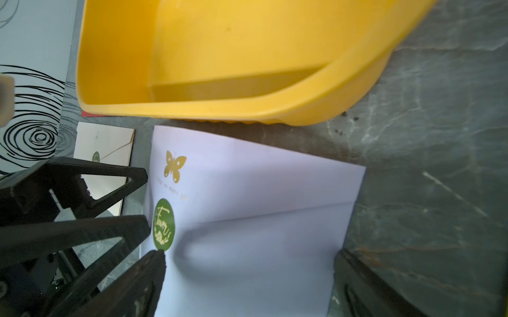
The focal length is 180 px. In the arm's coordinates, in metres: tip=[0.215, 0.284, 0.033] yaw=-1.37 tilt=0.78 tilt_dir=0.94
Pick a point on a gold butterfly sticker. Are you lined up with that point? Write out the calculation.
Gold butterfly sticker: pixel (175, 163)
Spot straight below the gripper: (272, 243)
Error right in the image ≈ -0.057 m
Error up in the image ≈ 0.048 m
Image right, in the arm's axes = (cos(yaw), sin(yaw)) = (cos(-1.37), sin(-1.37)) = (0.199, -0.980)
Image up, in the arm's axes = (-sin(yaw), cos(yaw)) = (0.980, 0.199)
Move = error right × image right + error up × image up = -0.057 × (0.199, -0.980) + 0.048 × (0.980, 0.199) = (0.036, 0.065) m
New position = tip + move = (0.215, 0.284) + (0.036, 0.065) = (0.251, 0.349) m
Distance to move = √(0.036² + 0.065²) = 0.074 m
Lined up (within 0.02 m)? 0.074 ≥ 0.02, so no
